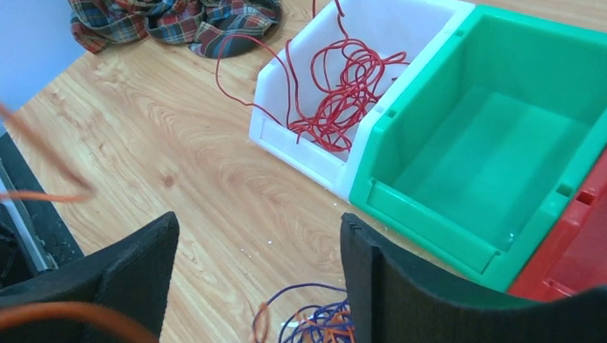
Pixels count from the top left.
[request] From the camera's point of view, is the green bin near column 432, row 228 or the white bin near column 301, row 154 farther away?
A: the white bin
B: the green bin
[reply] A
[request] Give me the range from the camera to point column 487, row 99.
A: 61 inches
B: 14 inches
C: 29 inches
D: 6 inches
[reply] B
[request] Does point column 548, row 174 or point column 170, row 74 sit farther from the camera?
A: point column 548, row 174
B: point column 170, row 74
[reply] B
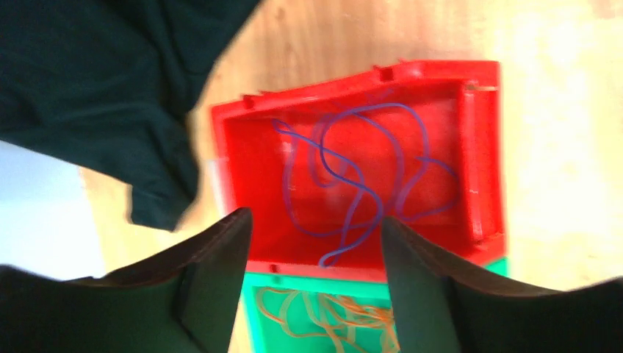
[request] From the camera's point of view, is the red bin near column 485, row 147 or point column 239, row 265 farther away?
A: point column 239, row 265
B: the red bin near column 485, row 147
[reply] B
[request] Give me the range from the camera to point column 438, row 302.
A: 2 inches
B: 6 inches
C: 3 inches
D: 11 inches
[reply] C
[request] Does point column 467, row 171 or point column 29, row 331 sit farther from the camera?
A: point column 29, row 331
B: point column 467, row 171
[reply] B
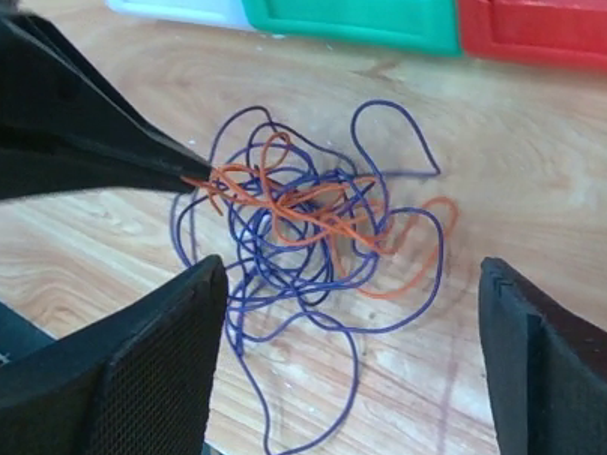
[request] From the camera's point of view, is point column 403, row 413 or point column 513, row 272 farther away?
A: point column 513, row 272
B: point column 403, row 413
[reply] B
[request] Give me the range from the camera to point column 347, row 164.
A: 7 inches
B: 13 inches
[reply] B
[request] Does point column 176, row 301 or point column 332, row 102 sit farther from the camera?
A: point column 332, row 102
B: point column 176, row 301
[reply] A
